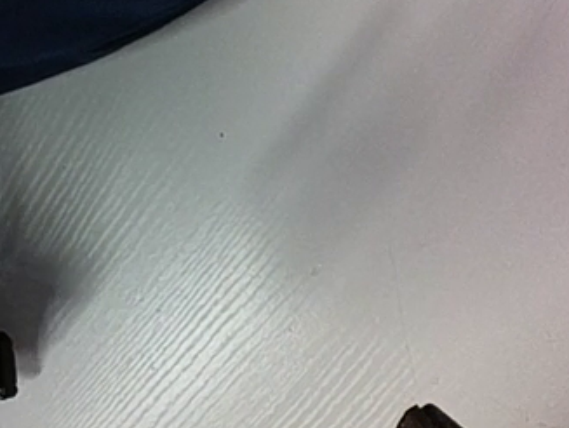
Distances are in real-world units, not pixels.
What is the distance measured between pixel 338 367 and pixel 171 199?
100 millimetres

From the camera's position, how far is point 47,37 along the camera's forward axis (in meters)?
0.17

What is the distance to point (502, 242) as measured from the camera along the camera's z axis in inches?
9.21

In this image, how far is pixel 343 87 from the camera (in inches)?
9.28

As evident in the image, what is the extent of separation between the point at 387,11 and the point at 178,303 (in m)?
0.15

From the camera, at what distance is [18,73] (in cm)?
21.0

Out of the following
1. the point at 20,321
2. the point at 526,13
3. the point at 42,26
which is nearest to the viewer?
the point at 42,26

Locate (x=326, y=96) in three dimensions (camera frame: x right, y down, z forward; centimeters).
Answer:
(1.7, -4.6, 23.7)

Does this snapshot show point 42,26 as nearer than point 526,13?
Yes

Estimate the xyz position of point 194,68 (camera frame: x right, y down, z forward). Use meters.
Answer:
(-0.037, -0.060, 0.242)

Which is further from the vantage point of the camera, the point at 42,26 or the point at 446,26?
the point at 446,26

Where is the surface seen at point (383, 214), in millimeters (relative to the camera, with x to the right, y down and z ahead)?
(40, 1, 239)

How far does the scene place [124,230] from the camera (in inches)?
9.93

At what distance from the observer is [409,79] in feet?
0.76

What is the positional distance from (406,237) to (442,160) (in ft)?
0.11

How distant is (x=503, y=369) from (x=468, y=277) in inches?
1.71

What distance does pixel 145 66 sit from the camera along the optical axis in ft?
0.80

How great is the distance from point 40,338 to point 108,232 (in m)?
0.06

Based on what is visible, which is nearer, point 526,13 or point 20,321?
point 526,13

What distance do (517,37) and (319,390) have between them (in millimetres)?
165

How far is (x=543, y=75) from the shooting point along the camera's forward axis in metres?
0.23

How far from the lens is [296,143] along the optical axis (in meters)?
0.24

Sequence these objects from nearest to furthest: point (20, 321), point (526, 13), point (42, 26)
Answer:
1. point (42, 26)
2. point (526, 13)
3. point (20, 321)
